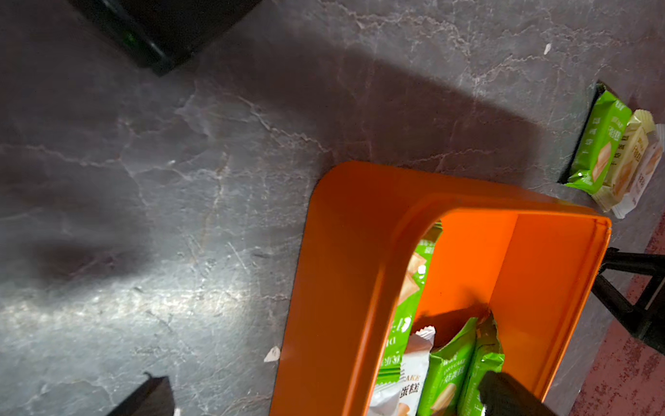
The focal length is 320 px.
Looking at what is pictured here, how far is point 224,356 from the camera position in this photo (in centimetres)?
15.0

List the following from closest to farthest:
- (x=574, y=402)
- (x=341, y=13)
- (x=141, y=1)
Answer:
(x=141, y=1), (x=341, y=13), (x=574, y=402)

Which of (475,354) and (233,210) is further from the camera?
(475,354)

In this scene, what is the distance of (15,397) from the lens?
109 mm

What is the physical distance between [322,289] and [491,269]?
173 millimetres

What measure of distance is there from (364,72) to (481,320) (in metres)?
0.215

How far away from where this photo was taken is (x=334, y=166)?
0.151m

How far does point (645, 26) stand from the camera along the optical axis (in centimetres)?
27.9

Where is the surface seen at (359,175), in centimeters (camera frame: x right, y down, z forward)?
(1.1, -1.3, 13.8)

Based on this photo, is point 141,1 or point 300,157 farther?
point 300,157

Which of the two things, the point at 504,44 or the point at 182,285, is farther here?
the point at 504,44

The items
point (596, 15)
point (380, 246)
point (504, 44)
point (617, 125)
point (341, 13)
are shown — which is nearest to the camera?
point (380, 246)

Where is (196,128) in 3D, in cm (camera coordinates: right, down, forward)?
(-4.8, -2.6, 11.4)

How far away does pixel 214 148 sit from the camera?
12.0 centimetres

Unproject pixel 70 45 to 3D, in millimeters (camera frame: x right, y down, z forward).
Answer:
(-74, -43, 91)

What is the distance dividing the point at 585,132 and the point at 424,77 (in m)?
0.193

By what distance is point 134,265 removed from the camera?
0.117 m

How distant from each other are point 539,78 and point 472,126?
0.068 m

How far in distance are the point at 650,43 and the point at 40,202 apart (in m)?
0.440

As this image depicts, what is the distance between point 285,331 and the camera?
0.163 metres

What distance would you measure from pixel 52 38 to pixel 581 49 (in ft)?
0.990

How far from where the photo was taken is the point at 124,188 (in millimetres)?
108

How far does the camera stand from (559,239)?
0.226m
